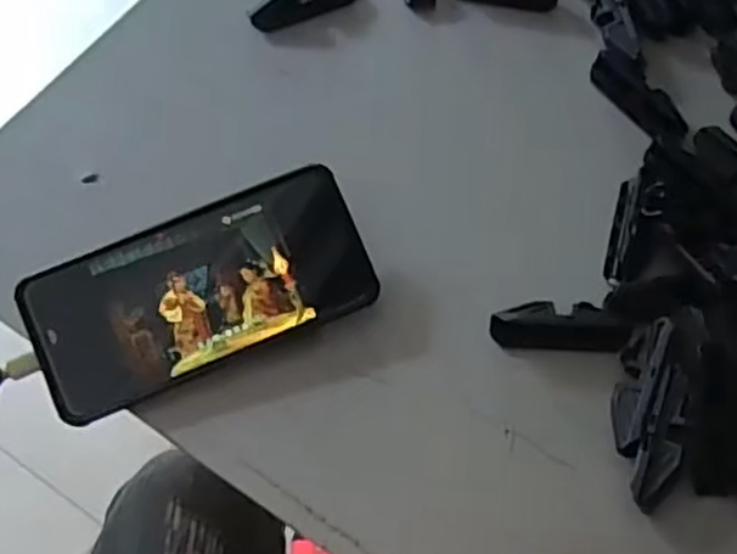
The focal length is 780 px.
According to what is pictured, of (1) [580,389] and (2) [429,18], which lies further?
(2) [429,18]

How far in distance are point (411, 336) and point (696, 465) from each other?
155mm

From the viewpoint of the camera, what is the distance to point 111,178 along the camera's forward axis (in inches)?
18.72

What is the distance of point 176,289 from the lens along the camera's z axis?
1.338ft

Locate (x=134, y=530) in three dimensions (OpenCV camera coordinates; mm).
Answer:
(-140, 152, 484)

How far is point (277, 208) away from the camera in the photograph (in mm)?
414

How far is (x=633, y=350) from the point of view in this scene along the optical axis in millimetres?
395

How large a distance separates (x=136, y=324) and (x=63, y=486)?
2.288 ft

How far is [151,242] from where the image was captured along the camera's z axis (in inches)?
16.25

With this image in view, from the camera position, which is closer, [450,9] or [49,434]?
[450,9]

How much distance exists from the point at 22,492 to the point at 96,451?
9.3 cm

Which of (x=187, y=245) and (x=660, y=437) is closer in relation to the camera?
(x=660, y=437)

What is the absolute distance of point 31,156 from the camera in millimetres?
471

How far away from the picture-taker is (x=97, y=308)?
40.9 cm

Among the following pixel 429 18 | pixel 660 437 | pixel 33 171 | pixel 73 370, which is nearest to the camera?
pixel 660 437

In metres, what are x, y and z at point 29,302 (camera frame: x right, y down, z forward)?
(-0.169, 0.013, 0.406)

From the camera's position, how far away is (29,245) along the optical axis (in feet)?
1.50

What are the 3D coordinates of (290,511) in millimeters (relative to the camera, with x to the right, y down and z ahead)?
(-37, 112, 378)

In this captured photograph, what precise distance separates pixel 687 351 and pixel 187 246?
0.26 meters

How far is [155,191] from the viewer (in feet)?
1.54

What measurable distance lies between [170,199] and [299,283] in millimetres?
112

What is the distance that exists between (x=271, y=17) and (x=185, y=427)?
269 mm

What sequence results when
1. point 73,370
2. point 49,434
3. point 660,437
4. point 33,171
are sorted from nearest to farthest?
point 660,437, point 73,370, point 33,171, point 49,434
